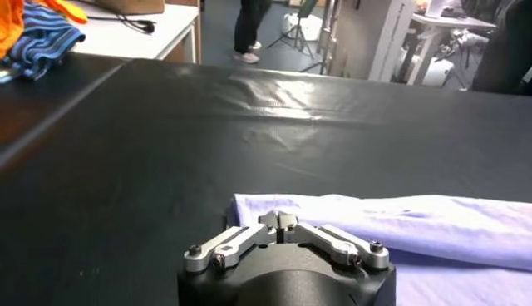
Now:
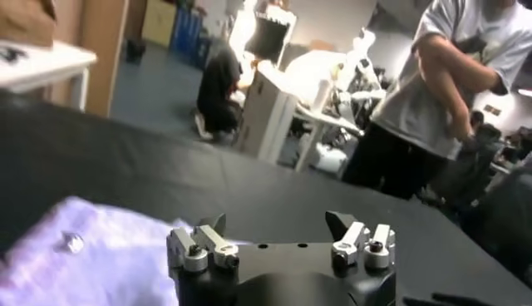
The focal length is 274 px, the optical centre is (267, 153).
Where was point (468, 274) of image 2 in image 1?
out of view
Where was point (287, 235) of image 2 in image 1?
[437, 130]
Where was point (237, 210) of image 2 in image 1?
[374, 110]
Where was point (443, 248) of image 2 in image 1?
out of view
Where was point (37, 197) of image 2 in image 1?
[193, 118]
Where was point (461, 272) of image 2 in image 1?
out of view
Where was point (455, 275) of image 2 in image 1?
out of view
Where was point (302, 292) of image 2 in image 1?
moved
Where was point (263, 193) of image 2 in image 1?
[389, 90]
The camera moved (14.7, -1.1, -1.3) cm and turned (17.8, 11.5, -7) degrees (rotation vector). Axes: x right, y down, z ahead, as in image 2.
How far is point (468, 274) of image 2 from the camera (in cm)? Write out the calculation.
In image 1: out of view, so can't triangulate
Depth ≈ 54.7 cm
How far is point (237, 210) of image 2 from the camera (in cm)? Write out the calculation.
In image 1: (374, 110)
Lens distortion: small
Without the rotation = (374, 110) rotated by (-17.8, -11.5, 7) degrees = (314, 205)
Parallax in x = 314 - 237 = 77 px
Pixels from centre = 314 - 267 = 47 px
Depth = (focal length · move right - pixels from centre · move ahead) / parallax = (274 · 14.7 - 47 · (-1.3)) / 77 = (4027.8 - (-61.1)) / 77 = 4088.9 / 77 = 53.1 cm
